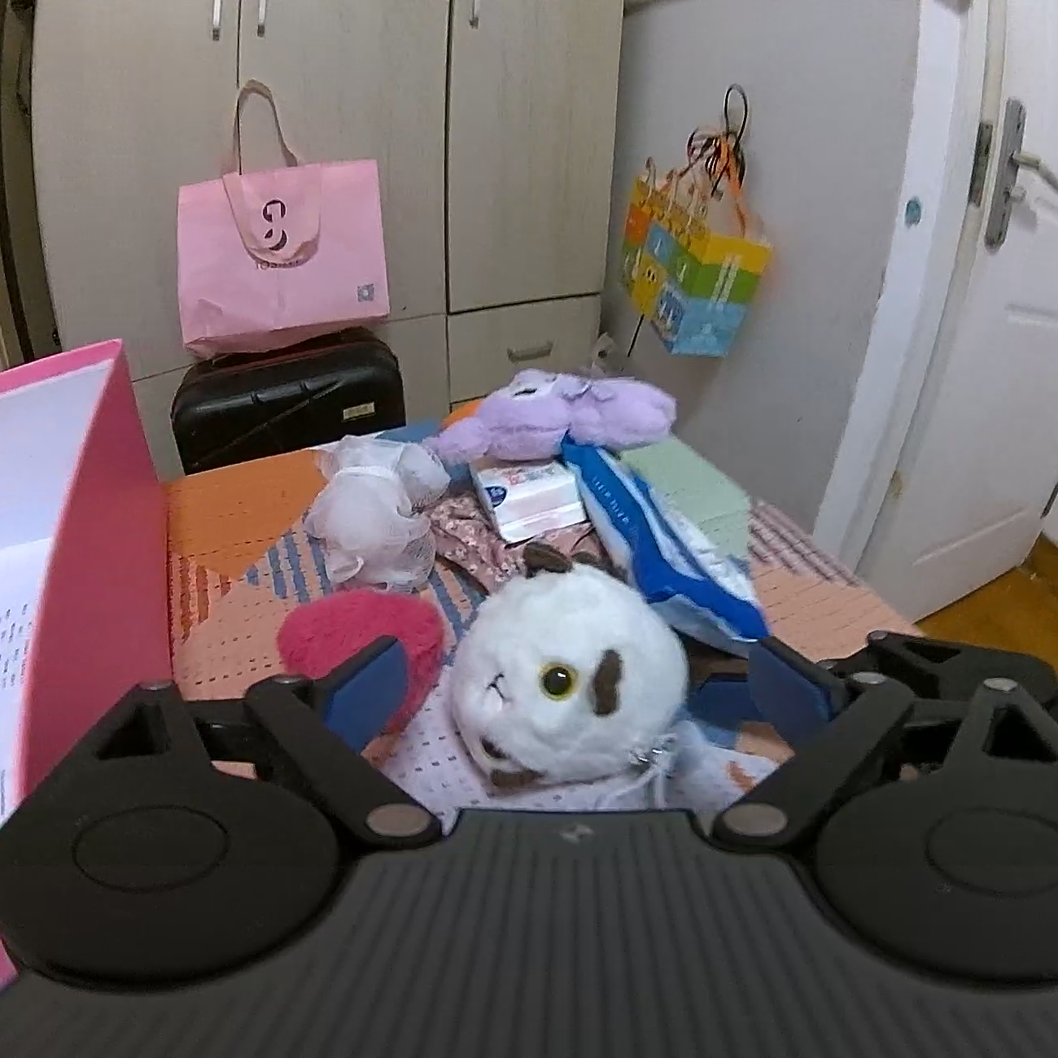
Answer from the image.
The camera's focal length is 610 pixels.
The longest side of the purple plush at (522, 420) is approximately 0.109 m.
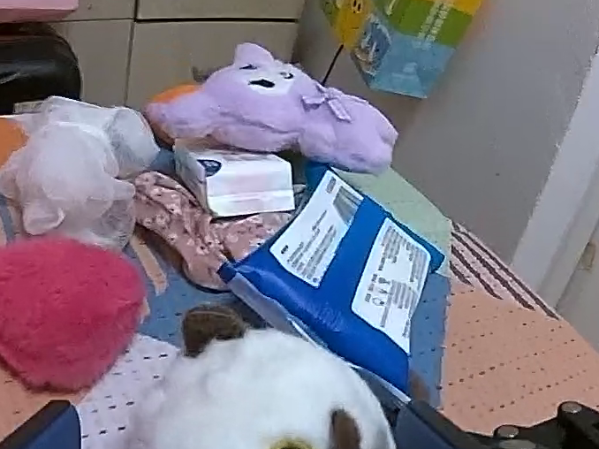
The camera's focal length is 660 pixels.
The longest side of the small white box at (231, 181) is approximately 0.055 m.
